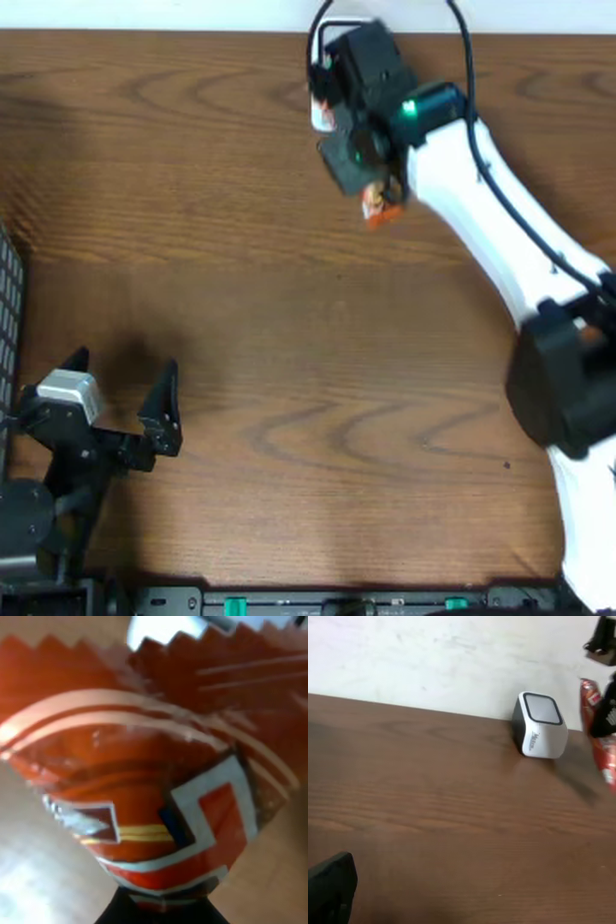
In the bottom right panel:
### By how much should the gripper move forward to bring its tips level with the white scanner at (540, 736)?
approximately 0.396 m

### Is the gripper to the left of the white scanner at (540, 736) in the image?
yes

